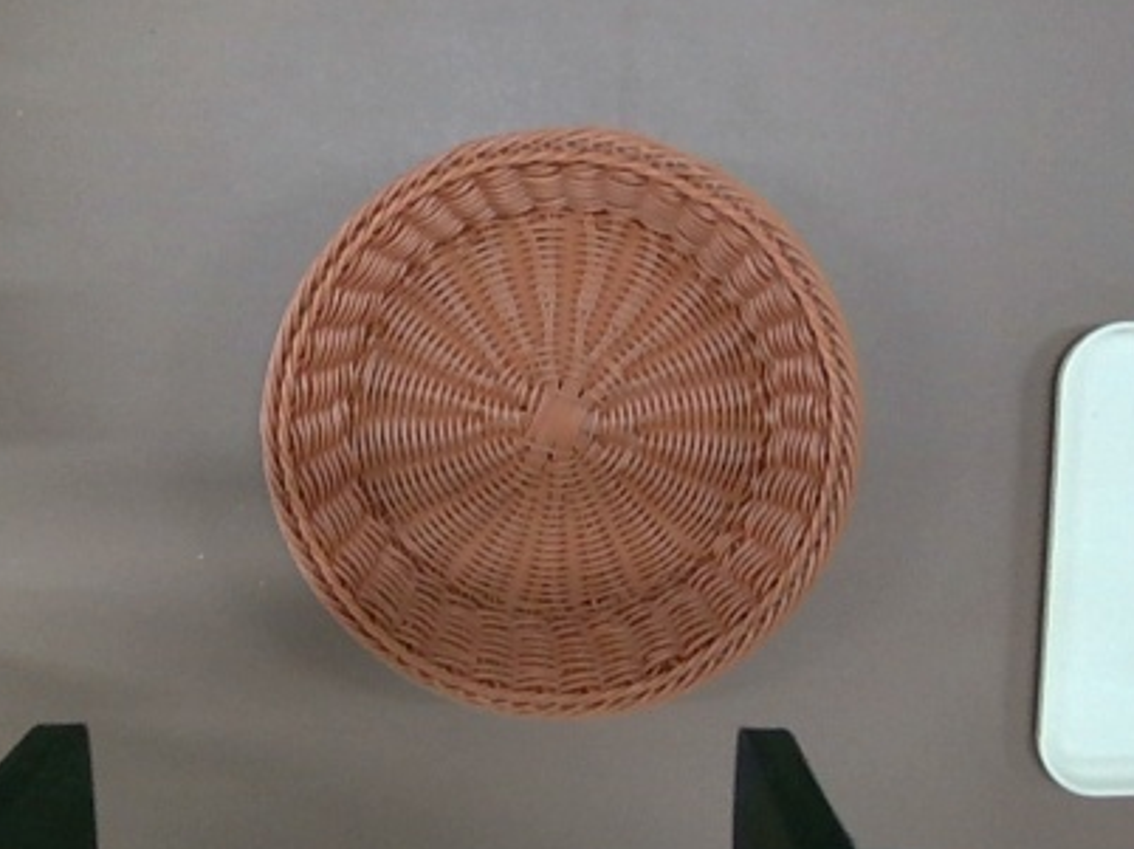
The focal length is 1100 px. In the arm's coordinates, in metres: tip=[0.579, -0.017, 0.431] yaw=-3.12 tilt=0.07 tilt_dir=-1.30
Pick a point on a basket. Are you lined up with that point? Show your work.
Basket: pixel (559, 421)
Where the gripper would land: (490, 413)
Gap right in the image ≈ 0.036 m
Gap up in the image ≈ -0.005 m
Image right, in the arm's axes = (cos(yaw), sin(yaw)) = (cos(-3.12), sin(-3.12)) = (-1.000, -0.022)
Image up, in the arm's axes = (-sin(yaw), cos(yaw)) = (0.022, -1.000)
Move = gap right × image right + gap up × image up = 0.036 × (-1.000, -0.022) + (-0.005) × (0.022, -1.000) = (-0.036, 0.004) m
Goal = tip + move = (0.579, -0.017) + (-0.036, 0.004) = (0.543, -0.013) m
Length of the move = √((-0.036)² + 0.004²) = 0.036 m
Lined up (within 0.02 m)? 0.036 ≥ 0.02, so no
